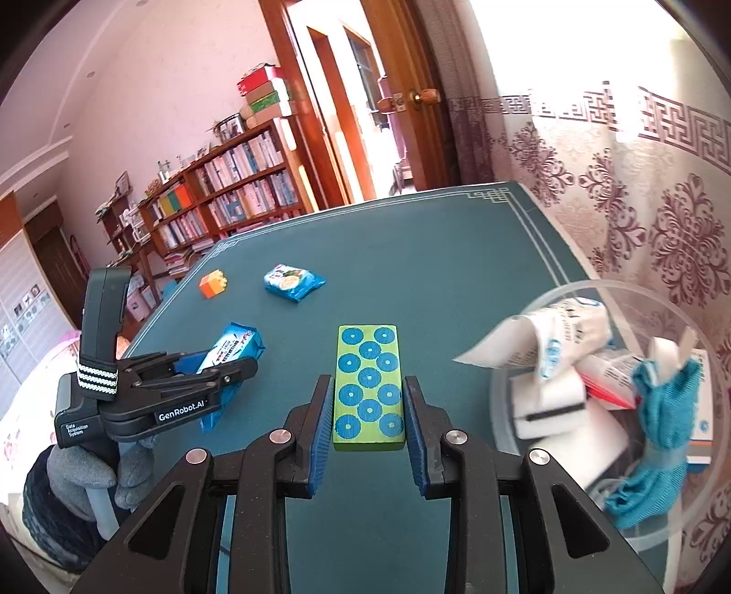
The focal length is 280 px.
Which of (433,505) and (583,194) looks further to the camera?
(583,194)

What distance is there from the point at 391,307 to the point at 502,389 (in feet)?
0.55

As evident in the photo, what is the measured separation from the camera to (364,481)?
0.565 feet

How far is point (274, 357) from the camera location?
0.30 m

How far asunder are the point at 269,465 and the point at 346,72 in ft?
10.03

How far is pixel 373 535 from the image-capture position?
0.14 m

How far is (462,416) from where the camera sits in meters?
0.19

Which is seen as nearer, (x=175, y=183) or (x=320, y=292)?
(x=320, y=292)

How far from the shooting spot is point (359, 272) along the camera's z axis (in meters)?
0.38

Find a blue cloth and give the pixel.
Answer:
[663, 439]

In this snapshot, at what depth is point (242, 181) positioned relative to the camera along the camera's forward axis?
4.773ft

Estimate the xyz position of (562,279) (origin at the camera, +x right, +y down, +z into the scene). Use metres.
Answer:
(0.218, -0.034, 0.256)

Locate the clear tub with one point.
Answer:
[571,293]

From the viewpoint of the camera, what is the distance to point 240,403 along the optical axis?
0.26 meters

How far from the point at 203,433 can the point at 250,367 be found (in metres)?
0.11

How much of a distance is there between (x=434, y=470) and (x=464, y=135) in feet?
3.53

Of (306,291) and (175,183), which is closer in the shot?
(306,291)

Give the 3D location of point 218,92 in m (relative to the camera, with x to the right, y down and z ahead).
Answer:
(-0.940, -1.389, 1.208)

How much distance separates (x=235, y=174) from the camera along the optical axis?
4.797ft
